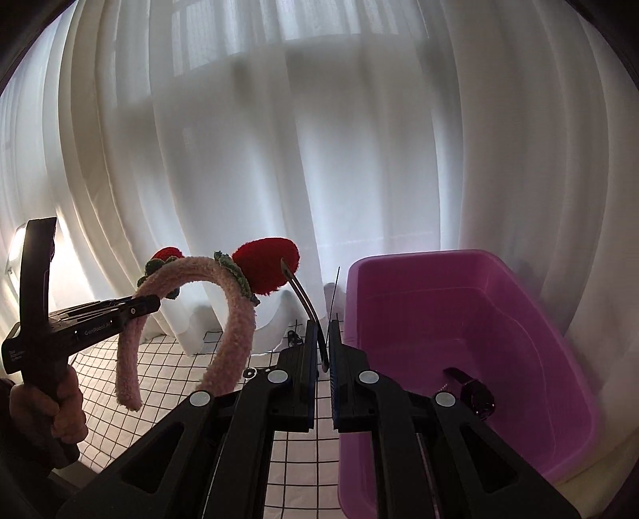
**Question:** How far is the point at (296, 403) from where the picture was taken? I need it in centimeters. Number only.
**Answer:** 7.0

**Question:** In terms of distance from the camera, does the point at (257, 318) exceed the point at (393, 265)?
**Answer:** Yes.

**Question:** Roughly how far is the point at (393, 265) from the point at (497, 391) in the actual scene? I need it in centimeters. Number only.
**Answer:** 27.6

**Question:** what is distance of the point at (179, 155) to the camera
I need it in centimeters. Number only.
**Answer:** 28.9

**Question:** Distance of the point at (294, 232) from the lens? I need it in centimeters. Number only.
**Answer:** 36.5

